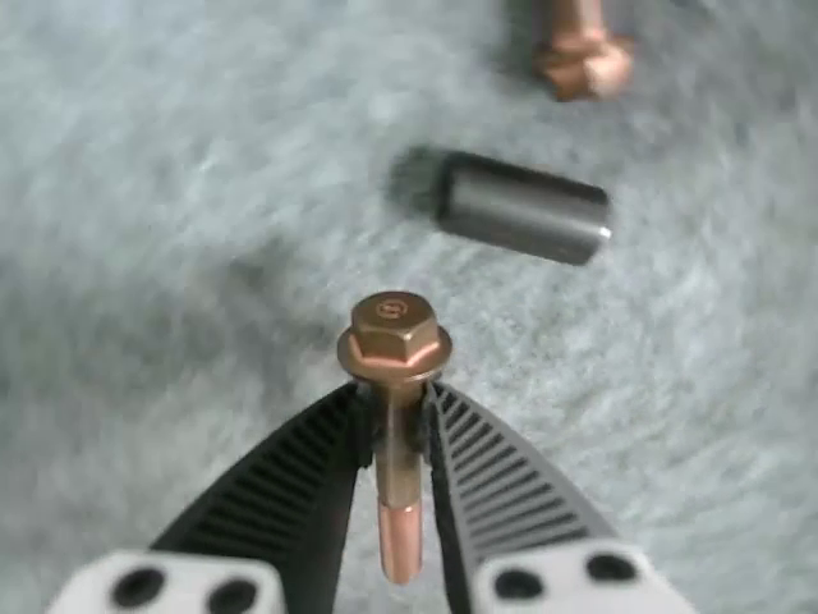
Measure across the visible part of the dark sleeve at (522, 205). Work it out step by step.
Actual size ≈ 1.7 cm
Edge pixels: (511, 248), (532, 170)
Size in the image = √((532 - 511)² + (248 - 170)²) = 81 px
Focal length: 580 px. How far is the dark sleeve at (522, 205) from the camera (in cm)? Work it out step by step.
Distance = focal length · actual size / size in the image = 580 · 1.7 / 81 = 12.2 cm
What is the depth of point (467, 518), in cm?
8.6
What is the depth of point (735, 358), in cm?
15.4
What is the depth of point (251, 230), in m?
0.13
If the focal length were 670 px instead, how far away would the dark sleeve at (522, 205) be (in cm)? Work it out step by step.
Distance = focal length · actual size / size in the image = 670 · 1.7 / 81 = 14.1 cm
